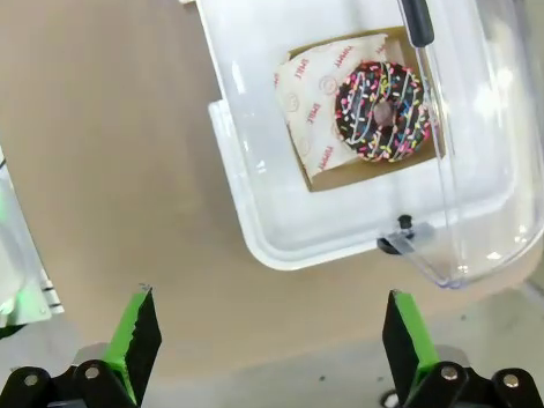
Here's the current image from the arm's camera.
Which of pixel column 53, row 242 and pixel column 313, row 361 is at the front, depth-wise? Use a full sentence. Comparing pixel column 53, row 242 with pixel column 313, row 361, the nearer to the camera is pixel column 53, row 242.
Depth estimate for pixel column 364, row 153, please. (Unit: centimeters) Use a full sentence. In this image, the depth of pixel column 364, row 153 is roughly 38.4 cm.
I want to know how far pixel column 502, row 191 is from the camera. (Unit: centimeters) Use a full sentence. The distance from the camera to pixel column 502, row 191 is 42.5 cm.
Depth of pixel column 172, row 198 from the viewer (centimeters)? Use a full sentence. Measured from the camera, pixel column 172, row 198 is 42.3 cm away.
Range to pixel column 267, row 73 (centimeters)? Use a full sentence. Pixel column 267, row 73 lies at roughly 39.0 cm from the camera.
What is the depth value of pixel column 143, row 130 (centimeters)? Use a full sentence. Pixel column 143, row 130 sits 40.4 cm from the camera.
